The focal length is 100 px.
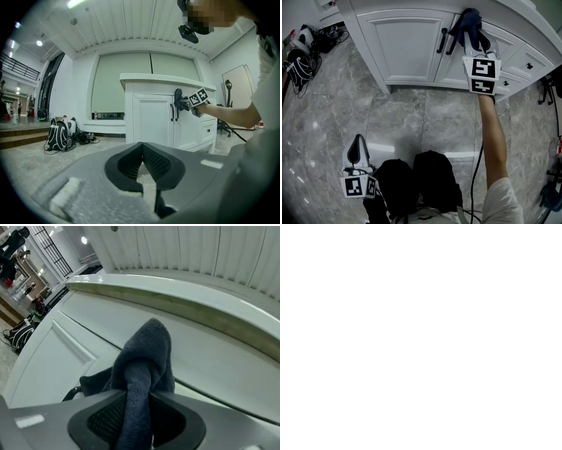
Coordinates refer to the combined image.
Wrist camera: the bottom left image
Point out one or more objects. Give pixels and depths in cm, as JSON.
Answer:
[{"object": "counter", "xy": [203, 316], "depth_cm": 12.4}, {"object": "cloth", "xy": [141, 366], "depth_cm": 9.9}]

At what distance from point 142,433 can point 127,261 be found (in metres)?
3.05

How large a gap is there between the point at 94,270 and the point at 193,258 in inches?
177.49

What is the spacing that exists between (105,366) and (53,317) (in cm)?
25.4

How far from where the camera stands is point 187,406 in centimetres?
6.1

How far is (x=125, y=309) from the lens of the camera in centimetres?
18.2

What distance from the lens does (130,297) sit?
18.0 cm

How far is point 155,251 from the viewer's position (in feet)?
5.65

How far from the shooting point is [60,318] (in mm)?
225

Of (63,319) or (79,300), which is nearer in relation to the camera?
(63,319)

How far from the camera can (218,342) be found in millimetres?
116

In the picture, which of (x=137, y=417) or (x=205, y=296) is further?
(x=205, y=296)

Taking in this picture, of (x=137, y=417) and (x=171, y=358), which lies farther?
(x=171, y=358)

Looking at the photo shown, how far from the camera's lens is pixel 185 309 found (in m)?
0.13

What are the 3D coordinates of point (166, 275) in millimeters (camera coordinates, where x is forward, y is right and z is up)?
(1882, 558, 1314)

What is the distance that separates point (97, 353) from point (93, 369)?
1.06 inches

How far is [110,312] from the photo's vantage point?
188 mm

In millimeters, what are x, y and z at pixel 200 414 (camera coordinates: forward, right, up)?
(50, 41, -51)
